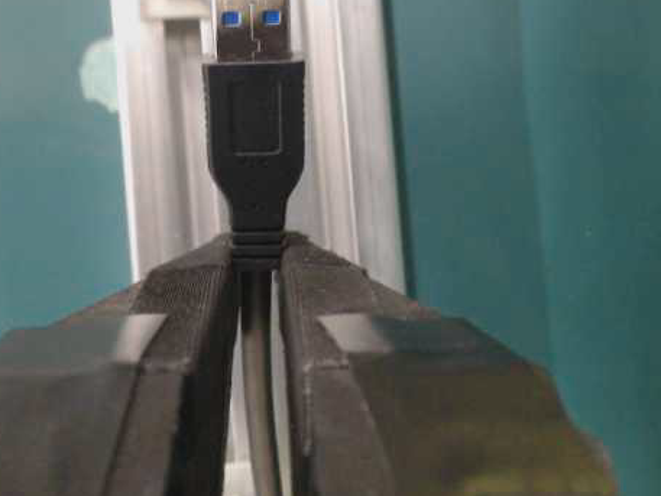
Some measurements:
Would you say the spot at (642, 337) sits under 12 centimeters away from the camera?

no

